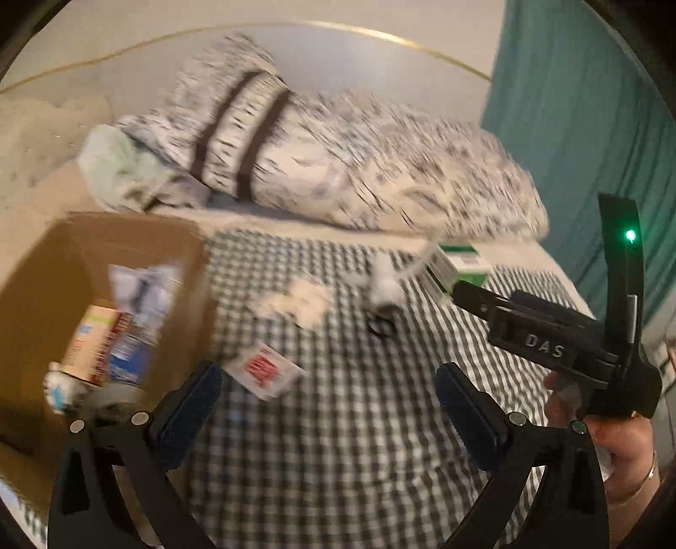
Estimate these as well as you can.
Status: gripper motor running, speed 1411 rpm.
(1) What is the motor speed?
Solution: The motor speed is 1411 rpm.
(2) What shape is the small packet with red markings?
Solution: It is flat and roughly square.
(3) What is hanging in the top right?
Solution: A teal curtain.
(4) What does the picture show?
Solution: A gripper is held over a bed with a black-and-white checkered cover, where a few small items lie beside an open cardboard box and patterned bedding is bundled at the back.
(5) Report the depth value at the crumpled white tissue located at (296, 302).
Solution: 12.3 in.
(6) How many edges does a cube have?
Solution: Twelve edges.
